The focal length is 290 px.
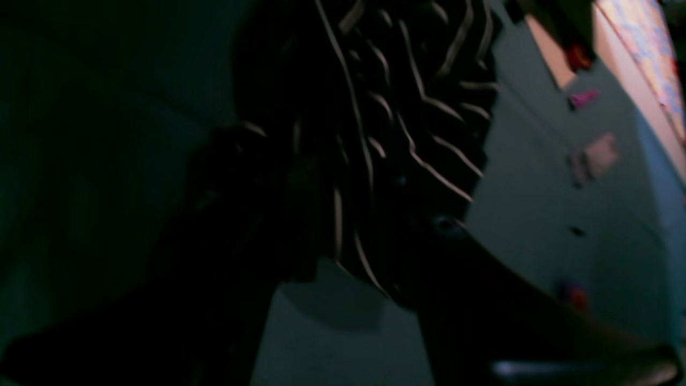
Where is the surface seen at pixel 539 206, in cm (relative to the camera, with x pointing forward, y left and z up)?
(37.0, -24.8, -1.6)

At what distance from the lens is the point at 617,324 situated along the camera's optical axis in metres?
0.458

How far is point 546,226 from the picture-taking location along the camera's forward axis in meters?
0.372

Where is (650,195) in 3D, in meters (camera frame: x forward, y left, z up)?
(0.622, -0.662, -0.004)

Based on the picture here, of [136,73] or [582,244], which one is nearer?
[136,73]

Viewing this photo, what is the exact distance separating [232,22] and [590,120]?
22.68 inches

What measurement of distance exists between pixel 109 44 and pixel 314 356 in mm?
218

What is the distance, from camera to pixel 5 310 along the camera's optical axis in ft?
0.411

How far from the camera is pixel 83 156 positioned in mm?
147

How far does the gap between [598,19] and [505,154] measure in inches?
20.13

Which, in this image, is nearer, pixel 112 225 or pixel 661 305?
pixel 112 225

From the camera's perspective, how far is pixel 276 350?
0.594 feet

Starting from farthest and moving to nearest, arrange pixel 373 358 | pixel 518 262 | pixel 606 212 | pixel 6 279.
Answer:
pixel 606 212
pixel 518 262
pixel 373 358
pixel 6 279

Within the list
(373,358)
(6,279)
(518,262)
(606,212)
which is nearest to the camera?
(6,279)

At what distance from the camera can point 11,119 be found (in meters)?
0.133

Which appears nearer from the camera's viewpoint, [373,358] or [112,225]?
[112,225]

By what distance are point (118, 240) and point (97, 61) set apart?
94 millimetres

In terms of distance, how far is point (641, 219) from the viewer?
1.879ft

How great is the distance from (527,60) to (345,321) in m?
0.420

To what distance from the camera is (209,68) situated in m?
0.179

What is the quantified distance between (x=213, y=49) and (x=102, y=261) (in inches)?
5.30

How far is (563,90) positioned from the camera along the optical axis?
1.473 ft

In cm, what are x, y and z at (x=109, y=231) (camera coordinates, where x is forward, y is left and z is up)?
(14.9, 12.0, -2.0)
